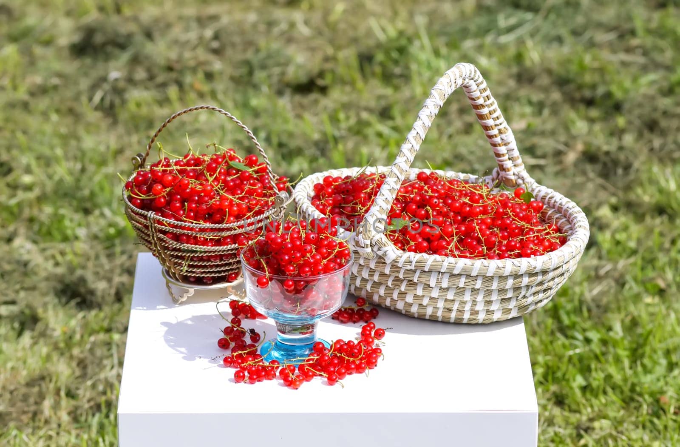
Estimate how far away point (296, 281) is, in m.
1.495
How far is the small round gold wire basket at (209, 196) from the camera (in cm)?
159.3
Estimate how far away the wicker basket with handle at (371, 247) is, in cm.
155.9
